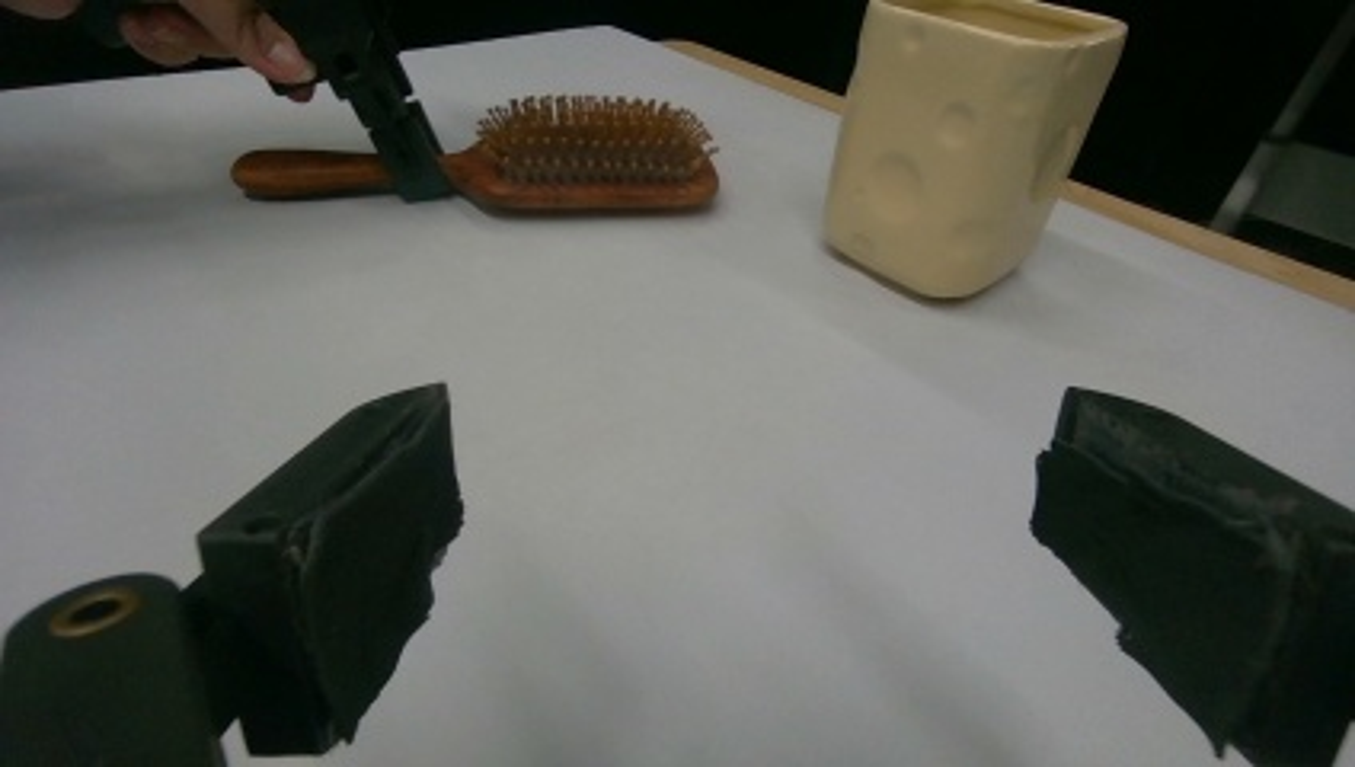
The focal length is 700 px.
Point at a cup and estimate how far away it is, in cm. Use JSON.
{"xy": [979, 75], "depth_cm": 24.8}
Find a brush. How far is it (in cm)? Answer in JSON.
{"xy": [570, 151], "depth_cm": 33.6}
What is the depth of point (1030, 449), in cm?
24.2
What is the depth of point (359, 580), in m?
0.069
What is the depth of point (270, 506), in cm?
6.4
